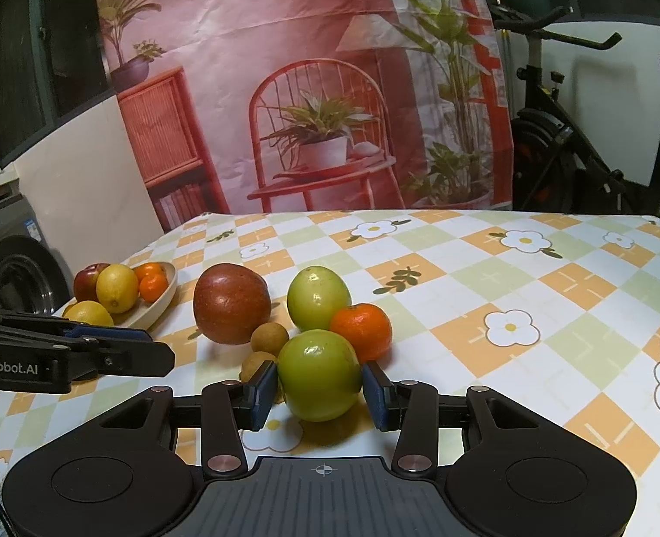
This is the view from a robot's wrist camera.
Q: From the camera, how far is point <158, 269>? In metres, please.
A: approximately 0.359m
Q: Give me the depth of point <237, 249>. In metres, please.
A: approximately 0.431m
Q: Is point <517, 369> set back farther from the camera than point <372, 266>? (yes/no)
A: no
Q: What distance is point <99, 283> from the camera at? In metres, please.
A: approximately 0.299m
